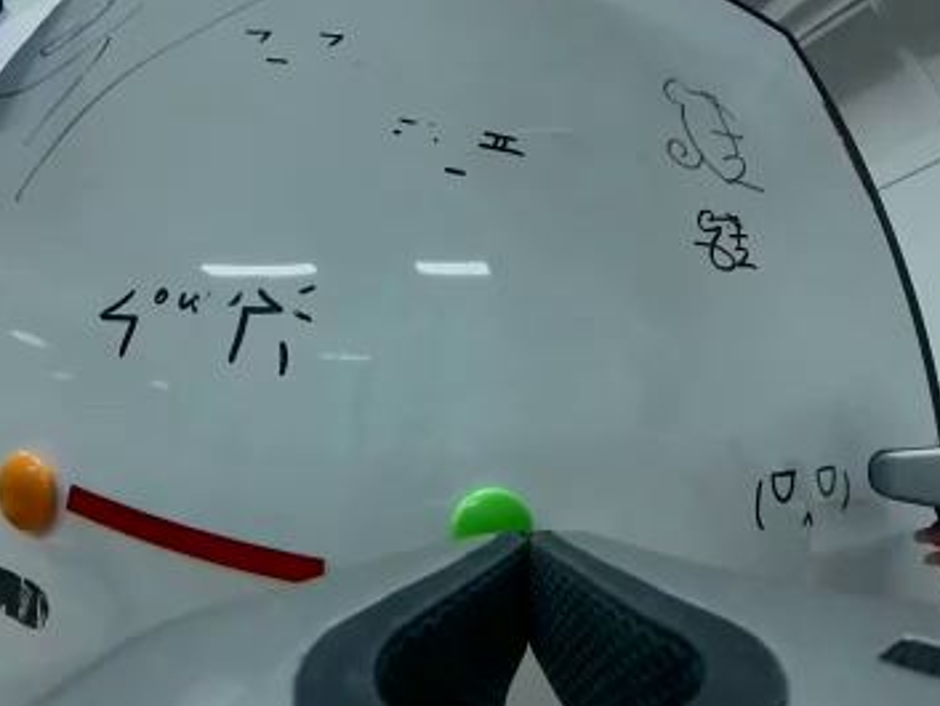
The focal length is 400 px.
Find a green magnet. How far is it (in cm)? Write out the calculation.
Pixel: (488, 510)
Edges: (454, 516), (525, 507)
Span in the image = sqrt((525 - 454)^2 + (516 - 507)^2) = 72 px
Physical span ≈ 2.7 cm
Depth = focal length * physical span / span in the image = 400 * 2.7 / 72 = 15.0 cm
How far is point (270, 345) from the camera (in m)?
0.14
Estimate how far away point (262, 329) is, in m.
0.14
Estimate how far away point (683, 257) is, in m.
0.21
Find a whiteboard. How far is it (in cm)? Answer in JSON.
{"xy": [358, 209], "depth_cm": 16.7}
